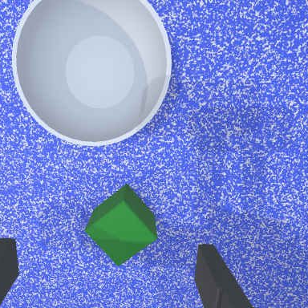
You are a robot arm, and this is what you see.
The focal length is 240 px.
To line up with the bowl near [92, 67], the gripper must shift left.
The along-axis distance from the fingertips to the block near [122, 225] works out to 4.7 cm.
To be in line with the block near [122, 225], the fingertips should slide 0.7 cm to the right.
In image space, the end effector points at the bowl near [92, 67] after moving up.
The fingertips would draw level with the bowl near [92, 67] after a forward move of 8.8 cm.
